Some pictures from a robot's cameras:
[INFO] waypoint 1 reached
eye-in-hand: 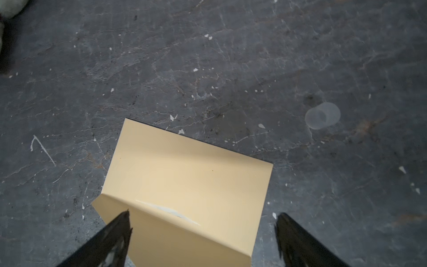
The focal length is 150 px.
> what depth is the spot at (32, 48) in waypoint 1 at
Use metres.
The spot at (32, 48) in waypoint 1 sits about 0.278 metres away.
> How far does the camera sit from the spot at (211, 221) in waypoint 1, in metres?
It's roughly 0.193 metres from the lens.
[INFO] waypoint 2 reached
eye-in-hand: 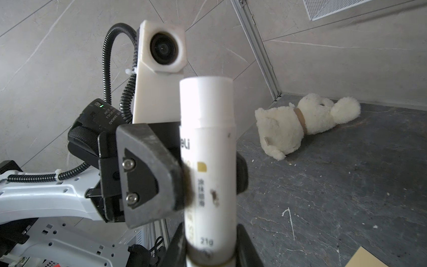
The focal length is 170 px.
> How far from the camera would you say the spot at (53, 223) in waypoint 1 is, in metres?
About 0.225 metres from the camera.
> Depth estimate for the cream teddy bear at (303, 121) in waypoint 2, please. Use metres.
Somewhere near 0.487 metres.
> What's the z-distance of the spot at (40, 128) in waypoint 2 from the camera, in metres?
About 0.527 metres.
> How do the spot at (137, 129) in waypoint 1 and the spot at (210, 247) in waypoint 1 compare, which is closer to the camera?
The spot at (210, 247) in waypoint 1.
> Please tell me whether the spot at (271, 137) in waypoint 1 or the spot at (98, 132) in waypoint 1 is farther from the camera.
The farther one is the spot at (98, 132) in waypoint 1.
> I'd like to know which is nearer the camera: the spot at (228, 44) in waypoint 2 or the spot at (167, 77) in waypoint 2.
The nearer one is the spot at (167, 77) in waypoint 2.
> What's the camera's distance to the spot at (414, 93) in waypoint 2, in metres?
It's roughly 0.418 metres from the lens.
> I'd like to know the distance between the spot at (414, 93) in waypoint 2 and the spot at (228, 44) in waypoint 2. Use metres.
Estimated: 0.572 metres.
